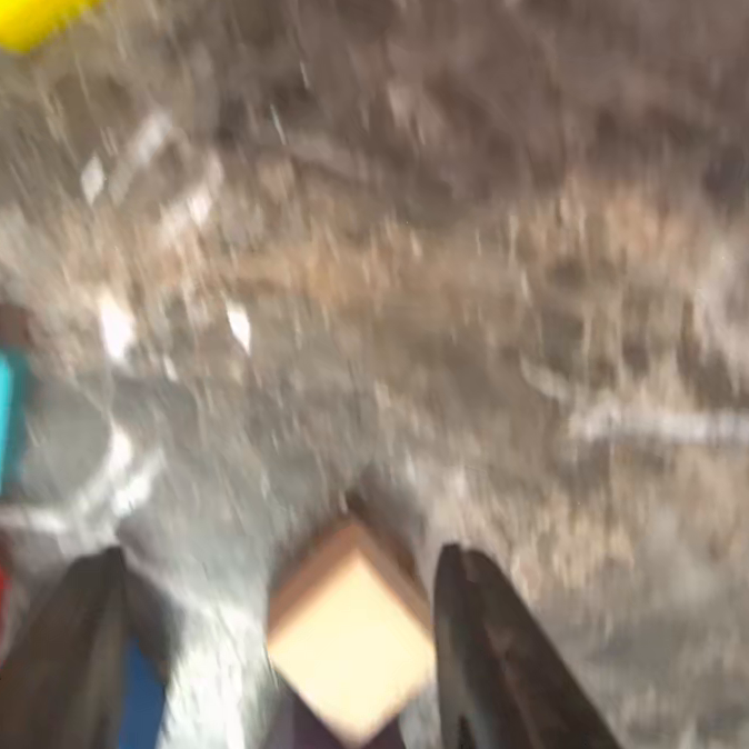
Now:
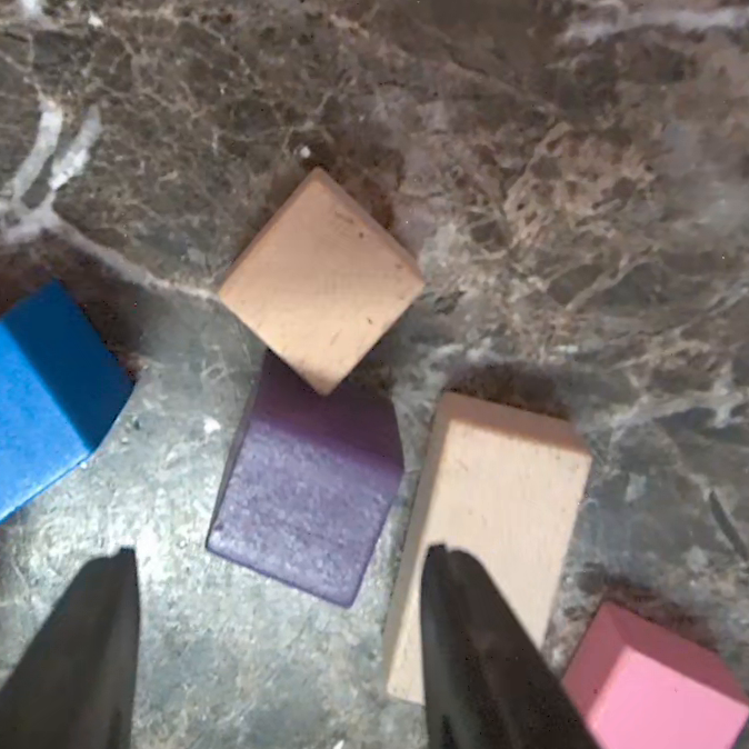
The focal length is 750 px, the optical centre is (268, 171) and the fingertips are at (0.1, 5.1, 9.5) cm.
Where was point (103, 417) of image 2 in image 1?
[142, 732]
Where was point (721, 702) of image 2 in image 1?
out of view
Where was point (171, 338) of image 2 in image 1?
[206, 656]
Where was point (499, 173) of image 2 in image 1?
[507, 541]
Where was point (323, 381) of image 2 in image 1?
[351, 740]
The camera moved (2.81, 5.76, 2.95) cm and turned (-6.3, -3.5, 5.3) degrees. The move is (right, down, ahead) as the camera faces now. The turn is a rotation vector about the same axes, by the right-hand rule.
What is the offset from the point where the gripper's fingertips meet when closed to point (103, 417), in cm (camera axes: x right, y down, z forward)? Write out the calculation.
Same point in image 1: (142, 732)
Lens distortion: small, but non-square pixels can throw off triangulation
Estimated depth: about 15.2 cm
Right of the camera: about -3.3 cm
Down from the camera: about 4.6 cm
From the fingertips = (right, down, depth) - fingertips = (-3.3, 4.6, 15.2) - (0.1, 5.1, 9.5) = (-3.4, -0.5, 5.7) cm
Would the fingertips close on that exact spot? no
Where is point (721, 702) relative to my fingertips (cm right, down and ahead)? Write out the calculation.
Same point in image 1: out of view, so can't triangulate
Estimated depth: about 15.4 cm
Right of the camera: about 9.3 cm
Down from the camera: about 10.2 cm
From the fingertips = (right, down, depth) - fingertips = (9.3, 10.2, 15.4) - (0.1, 5.1, 9.5) = (9.2, 5.1, 5.9) cm
Would the fingertips close on that exact spot? no
